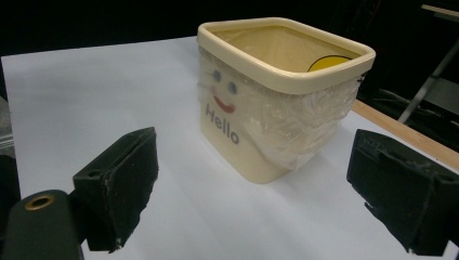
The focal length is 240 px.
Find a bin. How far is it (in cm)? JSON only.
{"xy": [276, 92], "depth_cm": 20.0}
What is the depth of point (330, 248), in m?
0.23
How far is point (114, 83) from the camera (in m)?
0.42
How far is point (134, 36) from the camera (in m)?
0.70
